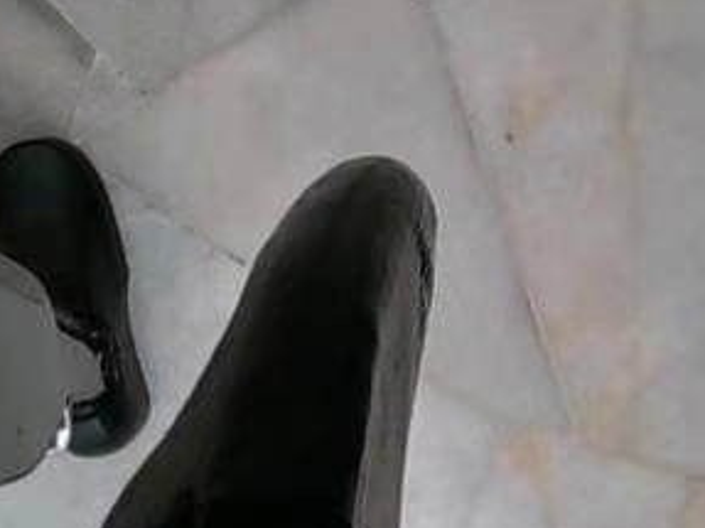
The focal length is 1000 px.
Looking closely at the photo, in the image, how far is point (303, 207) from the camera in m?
0.094

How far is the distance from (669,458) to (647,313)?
0.357ft

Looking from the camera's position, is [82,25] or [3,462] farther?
[82,25]

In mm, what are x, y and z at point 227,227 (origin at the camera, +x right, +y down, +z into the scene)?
(-77, -23, 642)

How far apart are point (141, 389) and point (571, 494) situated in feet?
0.992

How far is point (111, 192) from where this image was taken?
63.3 cm

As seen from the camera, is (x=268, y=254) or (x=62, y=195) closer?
(x=268, y=254)

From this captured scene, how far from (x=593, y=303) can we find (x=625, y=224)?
2.28 inches

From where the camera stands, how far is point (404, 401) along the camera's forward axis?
0.278 ft

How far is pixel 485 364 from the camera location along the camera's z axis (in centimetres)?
67.5

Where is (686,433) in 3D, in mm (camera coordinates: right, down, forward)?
(239, 121, 699)

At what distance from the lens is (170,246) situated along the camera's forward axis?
25.24 inches

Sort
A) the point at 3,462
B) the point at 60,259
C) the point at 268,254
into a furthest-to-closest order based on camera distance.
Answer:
the point at 60,259, the point at 3,462, the point at 268,254

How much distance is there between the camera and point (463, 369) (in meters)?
0.675

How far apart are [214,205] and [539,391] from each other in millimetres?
252

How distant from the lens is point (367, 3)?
62.4 cm

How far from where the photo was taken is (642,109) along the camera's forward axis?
653 millimetres

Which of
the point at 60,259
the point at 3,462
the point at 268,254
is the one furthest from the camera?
the point at 60,259

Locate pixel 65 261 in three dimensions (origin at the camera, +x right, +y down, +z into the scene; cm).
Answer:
(-16.3, -0.2, 59.1)

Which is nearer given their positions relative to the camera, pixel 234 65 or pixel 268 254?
pixel 268 254

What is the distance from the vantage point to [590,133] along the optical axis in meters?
0.653

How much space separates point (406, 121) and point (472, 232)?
0.280 feet

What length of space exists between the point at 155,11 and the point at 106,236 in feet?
0.459
